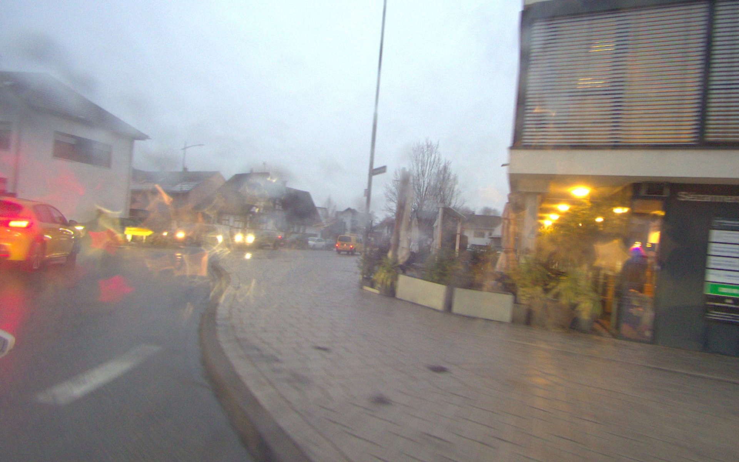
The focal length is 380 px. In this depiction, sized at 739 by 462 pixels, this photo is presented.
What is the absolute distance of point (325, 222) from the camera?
52074 mm

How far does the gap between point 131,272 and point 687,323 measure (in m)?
11.8

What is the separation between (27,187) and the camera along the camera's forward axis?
2391 centimetres

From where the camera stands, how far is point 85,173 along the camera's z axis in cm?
2700

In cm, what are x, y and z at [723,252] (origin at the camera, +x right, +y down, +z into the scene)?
(619, 18, 668)

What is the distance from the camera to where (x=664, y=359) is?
6060 mm

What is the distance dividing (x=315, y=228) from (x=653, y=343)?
59.7 metres

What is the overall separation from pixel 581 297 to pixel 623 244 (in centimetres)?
187

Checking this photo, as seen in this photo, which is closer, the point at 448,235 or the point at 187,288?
the point at 187,288

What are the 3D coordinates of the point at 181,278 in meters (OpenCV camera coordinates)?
(-4.57, 0.85, 9.14)

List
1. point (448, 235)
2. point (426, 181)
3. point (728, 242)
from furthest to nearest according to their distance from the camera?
1. point (448, 235)
2. point (426, 181)
3. point (728, 242)

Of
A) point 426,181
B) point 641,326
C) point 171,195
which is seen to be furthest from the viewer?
point 171,195

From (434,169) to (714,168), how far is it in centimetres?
2117

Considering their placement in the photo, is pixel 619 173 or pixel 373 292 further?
pixel 373 292

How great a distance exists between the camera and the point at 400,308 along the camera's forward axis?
307 inches

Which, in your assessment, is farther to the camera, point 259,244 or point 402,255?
point 259,244

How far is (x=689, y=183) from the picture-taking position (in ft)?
22.6

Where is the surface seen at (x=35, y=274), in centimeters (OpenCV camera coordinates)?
(-664, 63, 753)

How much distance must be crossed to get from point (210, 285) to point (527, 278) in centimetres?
689

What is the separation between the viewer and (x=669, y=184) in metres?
6.93

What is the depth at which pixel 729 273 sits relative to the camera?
664 centimetres

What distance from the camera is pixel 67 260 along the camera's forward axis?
378 inches

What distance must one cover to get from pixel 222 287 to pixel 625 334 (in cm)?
831
